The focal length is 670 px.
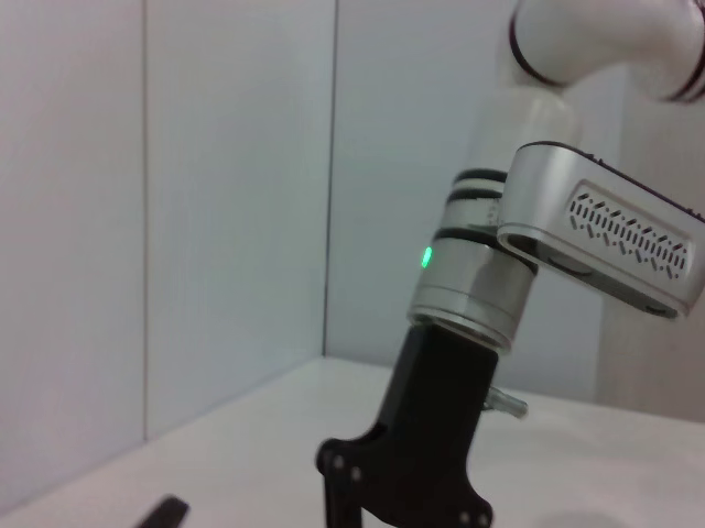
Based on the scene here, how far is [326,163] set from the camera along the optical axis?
945 mm

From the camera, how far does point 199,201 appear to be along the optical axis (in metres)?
0.689

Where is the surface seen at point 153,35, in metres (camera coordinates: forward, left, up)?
(0.600, 0.170, 0.206)

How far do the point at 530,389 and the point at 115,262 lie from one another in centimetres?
58.0

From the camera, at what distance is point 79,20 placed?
1.716 feet

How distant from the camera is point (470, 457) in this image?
2.227 feet

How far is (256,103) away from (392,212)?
265mm

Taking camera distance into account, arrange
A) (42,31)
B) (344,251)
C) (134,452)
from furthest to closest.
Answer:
(344,251)
(134,452)
(42,31)

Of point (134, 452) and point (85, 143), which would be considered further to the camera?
point (134, 452)

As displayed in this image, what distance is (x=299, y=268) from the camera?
906mm

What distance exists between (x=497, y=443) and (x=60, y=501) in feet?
1.400

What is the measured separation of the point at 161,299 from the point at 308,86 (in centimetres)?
37.1

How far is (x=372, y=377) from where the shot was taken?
0.919m

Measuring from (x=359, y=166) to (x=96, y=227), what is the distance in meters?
0.456

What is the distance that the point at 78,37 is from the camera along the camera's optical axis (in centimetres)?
52.4

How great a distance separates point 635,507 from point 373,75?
2.013 ft

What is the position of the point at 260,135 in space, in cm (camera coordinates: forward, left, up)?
(78.1, 9.8, 15.3)

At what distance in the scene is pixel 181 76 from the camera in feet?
2.101

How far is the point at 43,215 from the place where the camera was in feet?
1.681

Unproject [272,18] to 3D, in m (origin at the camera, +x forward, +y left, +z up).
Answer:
(0.777, 0.083, 0.287)

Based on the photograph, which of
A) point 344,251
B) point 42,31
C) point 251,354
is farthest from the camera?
point 344,251

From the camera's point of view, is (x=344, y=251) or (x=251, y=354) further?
(x=344, y=251)
